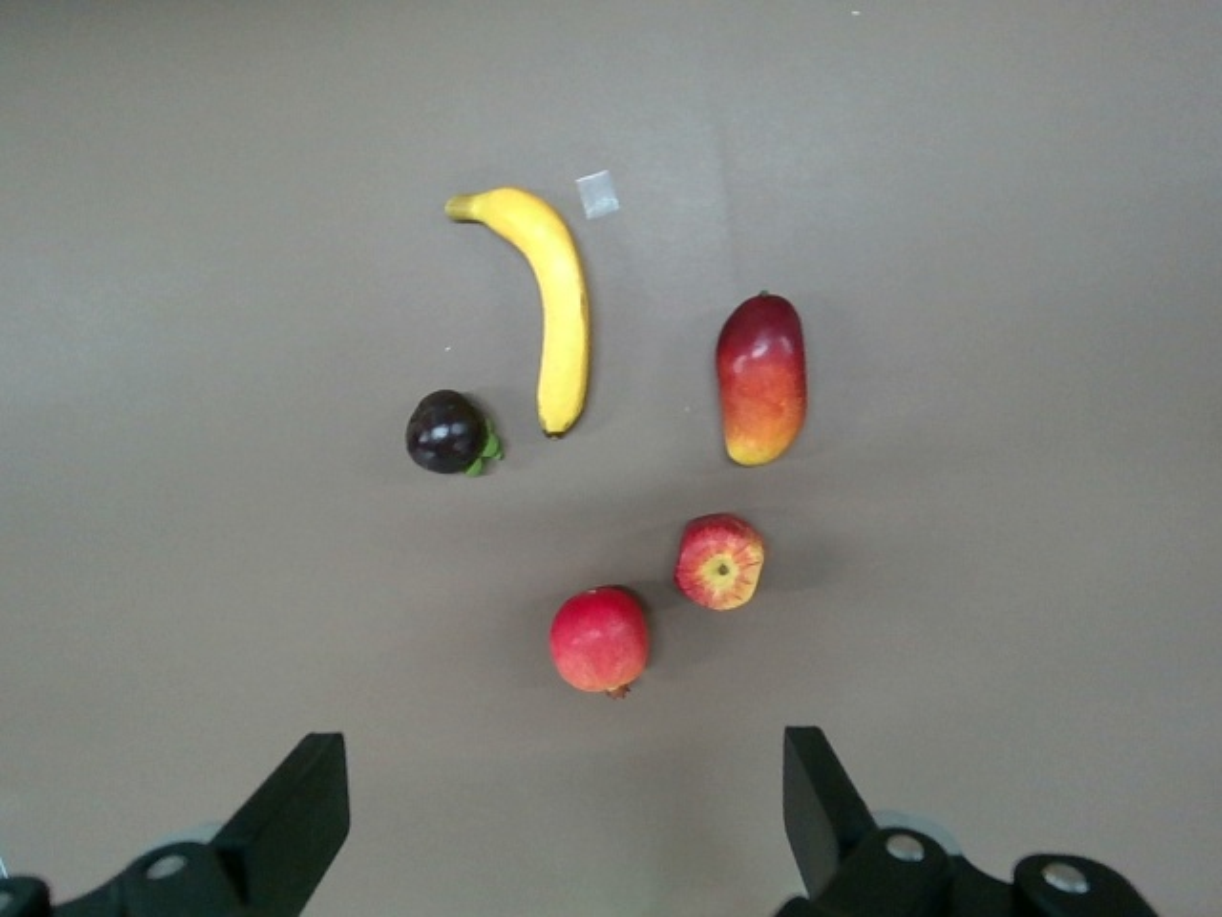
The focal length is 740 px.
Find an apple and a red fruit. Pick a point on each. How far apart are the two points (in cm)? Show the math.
Apple: pixel (718, 564), depth ~ 53.1 cm
Red fruit: pixel (600, 635), depth ~ 54.9 cm
Gap in the image plane ~ 10.1 cm
Depth gap = 54.9 - 53.1 = 1.8 cm
Straight-line distance = sqrt(gap in the image plane**2 + depth gap**2) = sqrt(10.1**2 + 1.8**2) = 10.3 cm
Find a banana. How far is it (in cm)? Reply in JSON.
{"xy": [516, 214], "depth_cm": 52.4}
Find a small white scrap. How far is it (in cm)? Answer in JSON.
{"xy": [596, 190], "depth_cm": 54.2}
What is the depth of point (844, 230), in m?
0.534
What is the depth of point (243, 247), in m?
0.569
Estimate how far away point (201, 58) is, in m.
0.543
